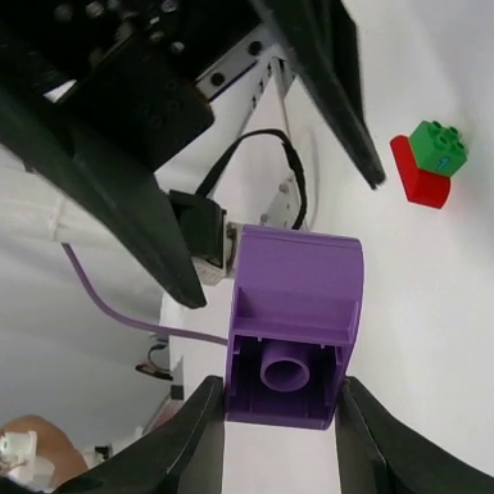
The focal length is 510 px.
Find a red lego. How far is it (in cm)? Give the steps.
Location: (426, 189)
Endpoints: (393, 153), (444, 203)
Apparent size = √((444 - 393)² + (203 - 153)²) = 71 px
Real size ≈ 5.6 cm
Distance from the camera = focal length · real size / apparent size = 510 · 5.6 / 71 = 40.2 cm
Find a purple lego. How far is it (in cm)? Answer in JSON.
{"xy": [298, 288], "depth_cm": 12.4}
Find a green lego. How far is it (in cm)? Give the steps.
Location: (438, 148)
Endpoints: (409, 138), (466, 158)
Apparent size = √((466 - 409)² + (158 - 138)²) = 60 px
Real size ≈ 4.4 cm
Distance from the camera = focal length · real size / apparent size = 510 · 4.4 / 60 = 37.4 cm
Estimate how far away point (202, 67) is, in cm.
20.6
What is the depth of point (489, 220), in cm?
34.1
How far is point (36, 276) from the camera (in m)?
1.221
